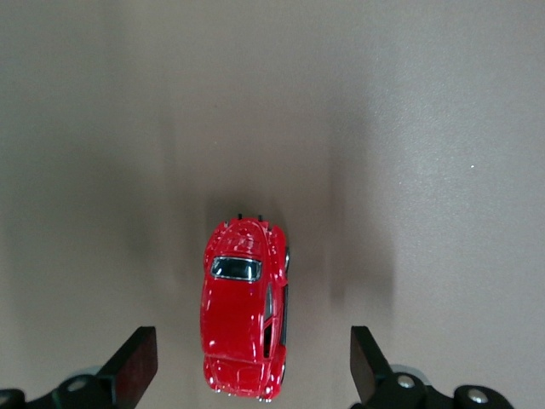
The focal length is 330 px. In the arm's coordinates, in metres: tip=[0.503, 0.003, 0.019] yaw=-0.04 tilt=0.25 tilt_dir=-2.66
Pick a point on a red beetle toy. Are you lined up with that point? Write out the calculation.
Red beetle toy: pixel (244, 308)
Going straight down, the gripper lands at: (254, 333)
Error right in the picture ≈ 0.002 m
Error up in the picture ≈ 0.024 m
Picture right, in the arm's axes = (cos(yaw), sin(yaw)) = (cos(-0.04), sin(-0.04)) = (0.999, -0.040)
Picture up, in the arm's axes = (-sin(yaw), cos(yaw)) = (0.040, 0.999)
Move = error right × picture right + error up × picture up = 0.002 × (0.999, -0.040) + 0.024 × (0.040, 0.999) = (0.003, 0.024) m
Goal = tip + move = (0.503, 0.003) + (0.003, 0.024) = (0.506, 0.027) m
Length of the move = √(0.003² + 0.024²) = 0.024 m
Lined up (within 0.02 m)? 0.024 ≥ 0.02, so no
